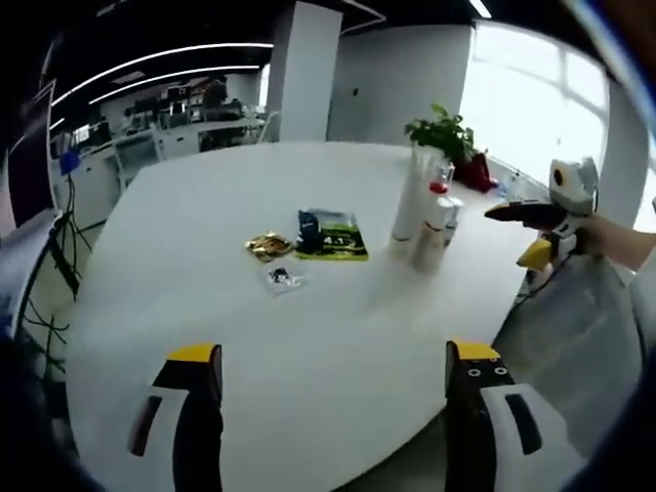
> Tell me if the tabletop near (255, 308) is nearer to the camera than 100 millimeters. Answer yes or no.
No.
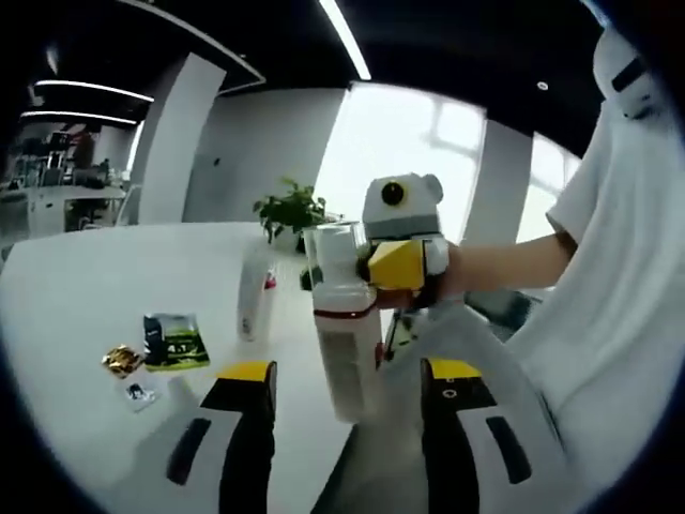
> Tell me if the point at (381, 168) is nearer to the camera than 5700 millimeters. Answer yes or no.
Yes.
